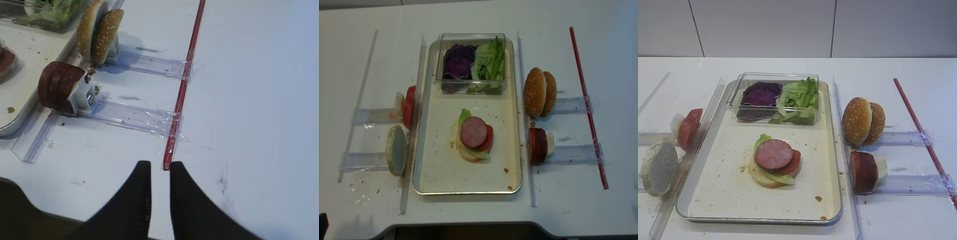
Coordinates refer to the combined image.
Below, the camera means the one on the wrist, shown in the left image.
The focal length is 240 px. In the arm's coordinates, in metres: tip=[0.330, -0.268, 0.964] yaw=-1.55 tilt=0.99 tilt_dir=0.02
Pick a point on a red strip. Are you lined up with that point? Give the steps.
Red strip: pixel (187, 74)
Going straight down, the gripper lands at: (158, 235)
Error right in the image ≈ 0.045 m
Error up in the image ≈ 0.234 m
Image right, in the arm's axes = (cos(yaw), sin(yaw)) = (cos(-1.55), sin(-1.55)) = (0.021, -1.000)
Image up, in the arm's axes = (-sin(yaw), cos(yaw)) = (1.000, 0.021)
Move = error right × image right + error up × image up = 0.045 × (0.021, -1.000) + 0.234 × (1.000, 0.021) = (0.235, -0.040) m
Target = tip + move = (0.330, -0.268) + (0.235, -0.040) = (0.565, -0.308) m
Distance to move = √(0.235² + (-0.040)²) = 0.238 m
Lined up (within 0.02 m)? 0.238 ≥ 0.02, so no
